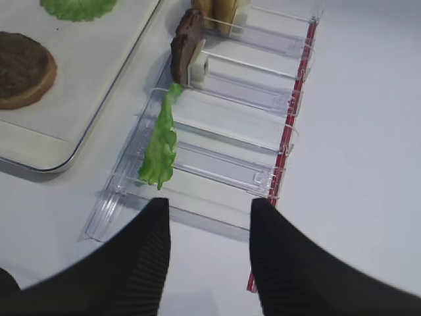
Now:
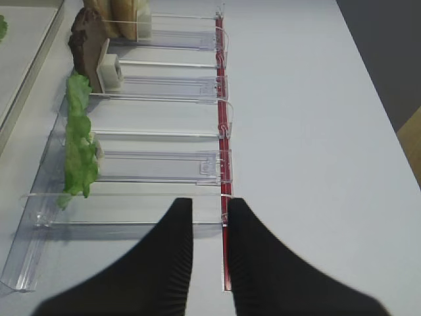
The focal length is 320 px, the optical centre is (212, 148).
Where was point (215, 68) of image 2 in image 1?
[294, 79]
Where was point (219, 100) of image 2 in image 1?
[288, 115]
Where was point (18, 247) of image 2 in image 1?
[99, 204]
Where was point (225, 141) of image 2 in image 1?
[283, 158]
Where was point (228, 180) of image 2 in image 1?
[275, 197]
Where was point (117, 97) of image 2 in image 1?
[199, 89]
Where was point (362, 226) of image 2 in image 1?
[385, 274]
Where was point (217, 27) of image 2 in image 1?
[309, 34]
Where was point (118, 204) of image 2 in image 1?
[179, 190]
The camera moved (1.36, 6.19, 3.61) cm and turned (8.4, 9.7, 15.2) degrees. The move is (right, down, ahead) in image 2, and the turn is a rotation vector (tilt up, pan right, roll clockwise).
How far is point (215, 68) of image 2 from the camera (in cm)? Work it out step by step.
Match in image 1: (294, 79)
Lens distortion: small
Corrected for the turn = (294, 79) rotated by (-8.4, -9.7, -15.2) degrees = (224, 116)
Shift in y = 116 - 68 = 48 px
Pixels from centre = 116 - 148 = -32 px
Depth = (focal length · move down - pixels from centre · move ahead) / shift = (320 · 6.19 - (-32) · 3.61) / 48 = (1980.8 - (-115.52)) / 48 = 2096.32 / 48 = 43.7 cm
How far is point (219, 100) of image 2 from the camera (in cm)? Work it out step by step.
Match in image 1: (288, 115)
Lens distortion: small
Corrected for the turn = (288, 115) rotated by (-8.4, -9.7, -15.2) degrees = (228, 151)
Shift in y = 151 - 100 = 51 px
Pixels from centre = 151 - 148 = 3 px
Depth = (focal length · move down - pixels from centre · move ahead) / shift = (320 · 6.19 - 3 · 3.61) / 51 = (1980.8 - 10.83) / 51 = 1969.97 / 51 = 38.6 cm
